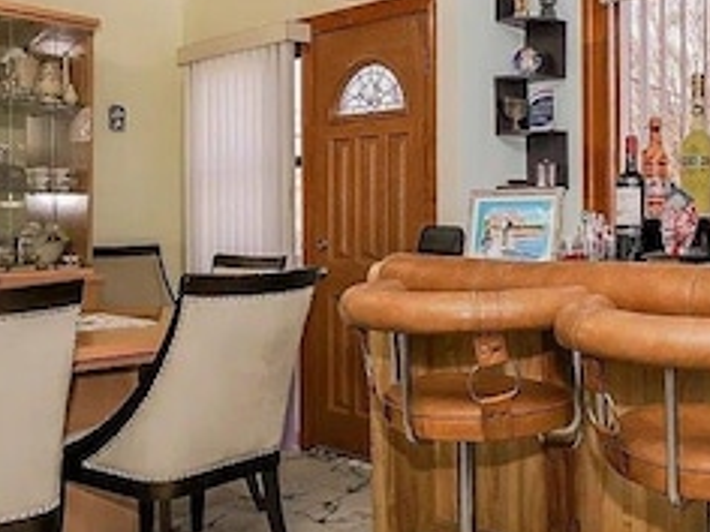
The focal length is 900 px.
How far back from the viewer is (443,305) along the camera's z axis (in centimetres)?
189

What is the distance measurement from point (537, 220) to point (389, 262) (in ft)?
1.48

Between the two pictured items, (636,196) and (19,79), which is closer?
(636,196)

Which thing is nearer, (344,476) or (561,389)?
(561,389)

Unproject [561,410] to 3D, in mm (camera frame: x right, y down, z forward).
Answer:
(476, 324, 2016)

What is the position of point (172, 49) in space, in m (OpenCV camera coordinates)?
(-1.08, -1.35, 5.63)

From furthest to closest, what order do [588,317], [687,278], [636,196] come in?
1. [636,196]
2. [687,278]
3. [588,317]

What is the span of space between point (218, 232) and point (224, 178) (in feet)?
1.05

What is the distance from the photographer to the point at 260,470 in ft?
10.0

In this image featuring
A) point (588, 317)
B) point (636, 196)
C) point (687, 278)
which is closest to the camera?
point (588, 317)

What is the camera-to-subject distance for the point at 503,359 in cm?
198

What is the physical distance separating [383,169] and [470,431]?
8.37 ft

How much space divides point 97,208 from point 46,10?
119cm

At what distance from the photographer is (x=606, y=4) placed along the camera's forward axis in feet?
11.0

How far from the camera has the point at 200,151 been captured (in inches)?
212

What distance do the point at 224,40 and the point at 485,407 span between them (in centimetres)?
363

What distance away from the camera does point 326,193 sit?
470cm

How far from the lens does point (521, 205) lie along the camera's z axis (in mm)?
2503

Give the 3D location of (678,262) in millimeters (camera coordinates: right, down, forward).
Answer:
(760, -8, 2012)

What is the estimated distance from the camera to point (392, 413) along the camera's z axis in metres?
2.13

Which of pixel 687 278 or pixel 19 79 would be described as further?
pixel 19 79

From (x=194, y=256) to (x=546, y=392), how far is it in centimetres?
375

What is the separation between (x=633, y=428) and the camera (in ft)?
5.63
